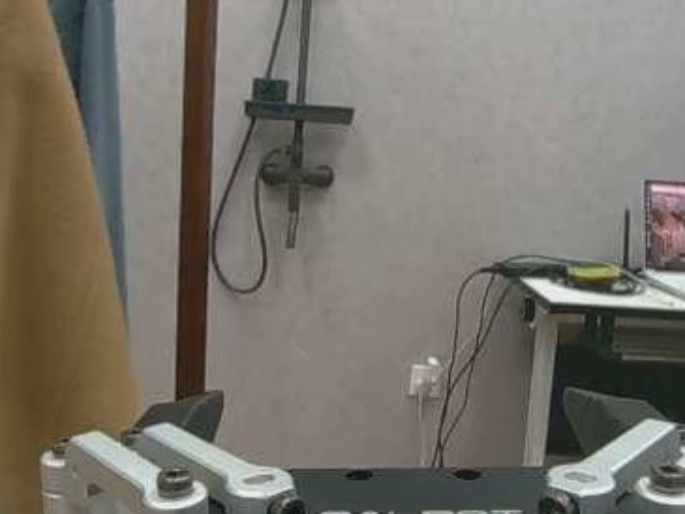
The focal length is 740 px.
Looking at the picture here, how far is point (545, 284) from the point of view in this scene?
5.705 ft

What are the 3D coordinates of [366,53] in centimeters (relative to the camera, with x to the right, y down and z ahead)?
(6.5, -54.5, 197.0)

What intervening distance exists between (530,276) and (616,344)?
27.7 cm

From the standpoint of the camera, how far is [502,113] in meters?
1.999

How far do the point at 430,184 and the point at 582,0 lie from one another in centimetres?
64.0

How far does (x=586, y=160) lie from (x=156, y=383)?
52.12 inches

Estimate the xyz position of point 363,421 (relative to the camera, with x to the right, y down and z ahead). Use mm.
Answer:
(59, 465, 2118)

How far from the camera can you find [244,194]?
2016 mm

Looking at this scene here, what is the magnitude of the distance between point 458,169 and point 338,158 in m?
0.329

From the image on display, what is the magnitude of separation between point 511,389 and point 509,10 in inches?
41.02

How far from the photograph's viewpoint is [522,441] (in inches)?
82.85

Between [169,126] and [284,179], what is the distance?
0.345 meters

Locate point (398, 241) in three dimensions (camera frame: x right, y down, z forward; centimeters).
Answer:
(15.5, -4.4, 204.5)

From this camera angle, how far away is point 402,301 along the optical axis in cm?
206.9

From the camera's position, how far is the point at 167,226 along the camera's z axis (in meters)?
2.008

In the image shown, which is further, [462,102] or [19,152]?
[462,102]

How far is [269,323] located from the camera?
6.799 ft

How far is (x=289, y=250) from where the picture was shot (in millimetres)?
2046

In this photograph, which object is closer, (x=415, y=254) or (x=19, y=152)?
(x=19, y=152)

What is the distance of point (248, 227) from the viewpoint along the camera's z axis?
2.031m
